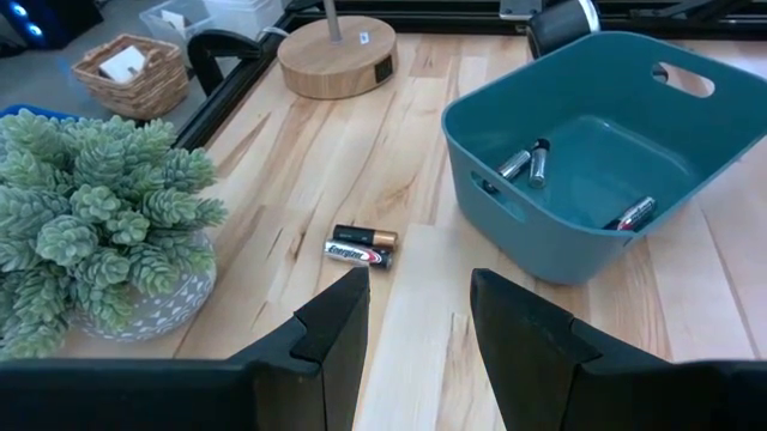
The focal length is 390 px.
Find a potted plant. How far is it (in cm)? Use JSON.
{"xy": [108, 250], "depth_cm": 18.3}
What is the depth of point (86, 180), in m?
0.187
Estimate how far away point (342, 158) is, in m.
0.364
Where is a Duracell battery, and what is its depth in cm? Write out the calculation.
Location: (350, 234)
Endpoints: (334, 232), (397, 241)
Span in pixels = √((397 - 334)² + (241 - 232)²) = 64 px
True span ≈ 4.8 cm
Depth = focal length · true span / span in pixels = 390 · 4.8 / 64 = 29.2 cm
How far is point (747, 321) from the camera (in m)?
0.235
